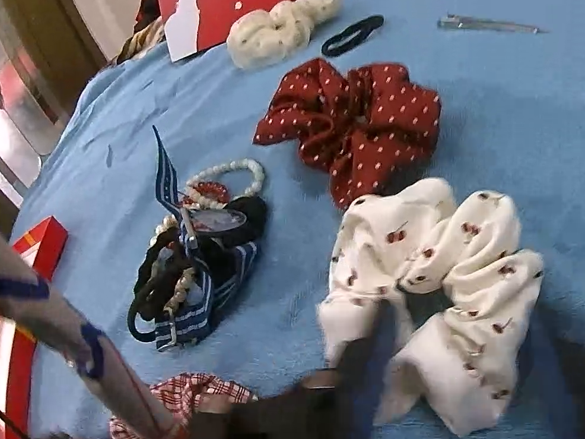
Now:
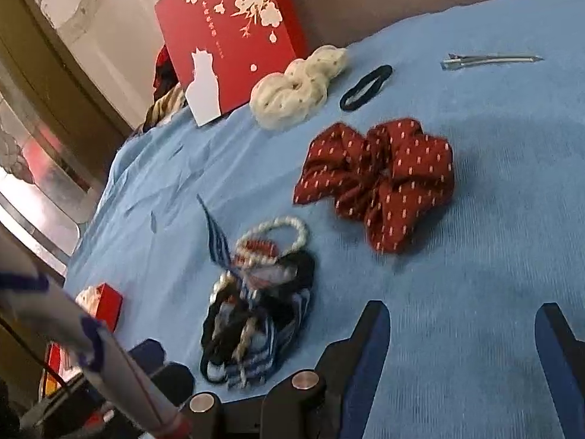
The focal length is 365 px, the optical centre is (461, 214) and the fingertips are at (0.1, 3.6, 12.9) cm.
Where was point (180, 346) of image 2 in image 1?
[115, 292]
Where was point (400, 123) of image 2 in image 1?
[387, 67]
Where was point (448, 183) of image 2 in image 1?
[430, 141]
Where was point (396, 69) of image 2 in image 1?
[387, 21]
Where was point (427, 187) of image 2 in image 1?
[407, 142]
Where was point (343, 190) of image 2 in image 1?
[311, 133]
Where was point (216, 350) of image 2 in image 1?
[147, 301]
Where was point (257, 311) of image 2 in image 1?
[195, 261]
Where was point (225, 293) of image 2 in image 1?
[167, 238]
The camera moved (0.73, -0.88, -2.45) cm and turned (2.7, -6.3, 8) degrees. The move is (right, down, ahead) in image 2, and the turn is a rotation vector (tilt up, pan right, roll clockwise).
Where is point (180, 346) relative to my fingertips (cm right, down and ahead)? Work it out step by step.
Same point in image 1: (115, 292)
Lens distortion: too large to triangulate
Estimated depth ≈ 21.2 cm
Right of the camera ≈ -22.5 cm
Down from the camera ≈ 10.5 cm
Offset = (right, down, depth) - fingertips = (-22.5, 10.5, 21.2) - (0.1, 3.6, 12.9) = (-22.6, 6.9, 8.3) cm
If I closed now, would that point be between the fingertips? no
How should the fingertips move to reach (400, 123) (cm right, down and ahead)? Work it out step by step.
Same point in image 1: (387, 67)
Lens distortion: too large to triangulate
Estimated depth ≈ 20.7 cm
Right of the camera ≈ -3.6 cm
Down from the camera ≈ -5.3 cm
Offset = (right, down, depth) - fingertips = (-3.6, -5.3, 20.7) - (0.1, 3.6, 12.9) = (-3.7, -8.9, 7.8) cm
If I closed now, would that point be between the fingertips? no
